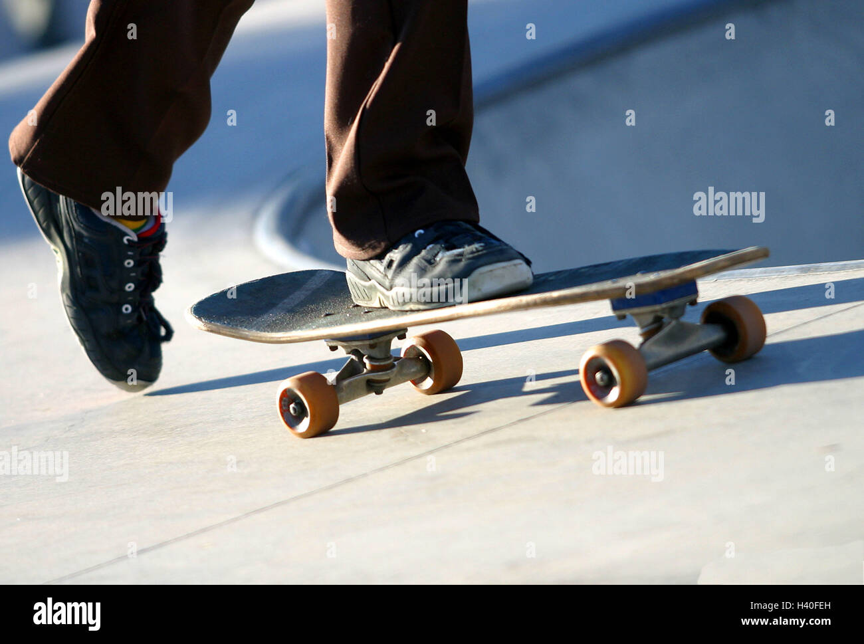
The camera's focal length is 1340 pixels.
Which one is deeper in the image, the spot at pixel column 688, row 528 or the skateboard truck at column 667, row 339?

the skateboard truck at column 667, row 339

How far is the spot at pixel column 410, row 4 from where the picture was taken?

5.1 ft

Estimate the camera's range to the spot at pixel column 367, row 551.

4.1 ft

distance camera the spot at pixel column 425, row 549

4.0 ft

